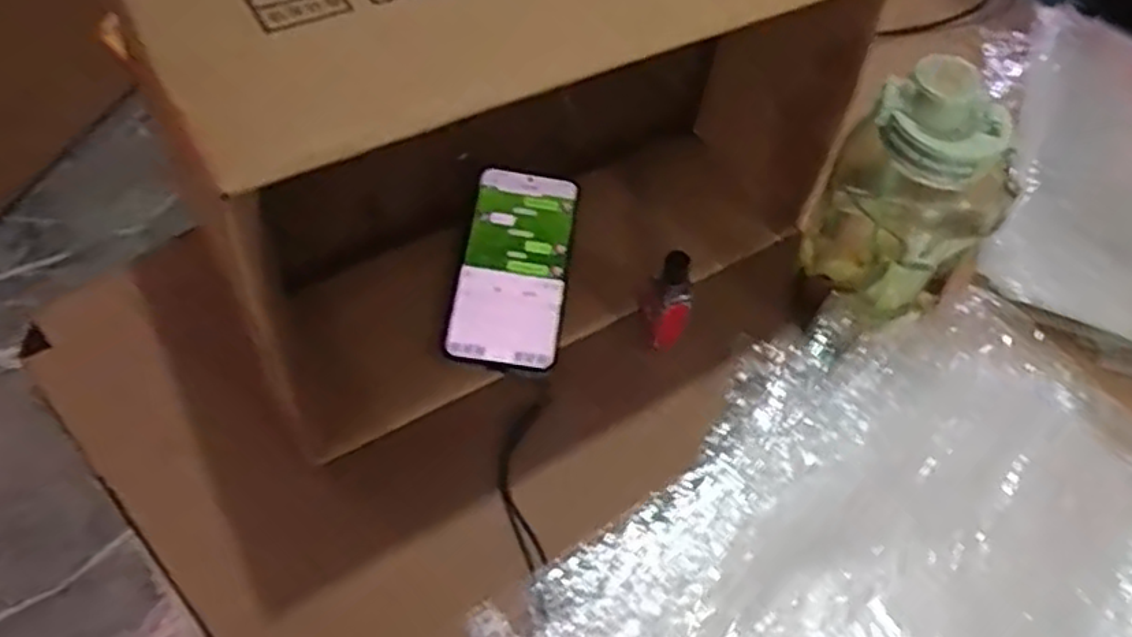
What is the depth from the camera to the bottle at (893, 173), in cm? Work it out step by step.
Edge pixels: (984, 78), (818, 302)
Actual size across the line of sight ≈ 18.3 cm
Apparent size = √((984 - 818)² + (302 - 78)²) = 279 px
Focal length ≈ 840 px
Depth = focal length · actual size / apparent size = 840 · 18.3 / 279 = 55.1 cm
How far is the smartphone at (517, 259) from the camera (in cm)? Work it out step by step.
Edge pixels: (529, 174), (496, 368)
Actual size across the line of sight ≈ 13.9 cm
Apparent size = √((529 - 496)² + (368 - 174)²) = 197 px
Depth = focal length · actual size / apparent size = 840 · 13.9 / 197 = 59.3 cm
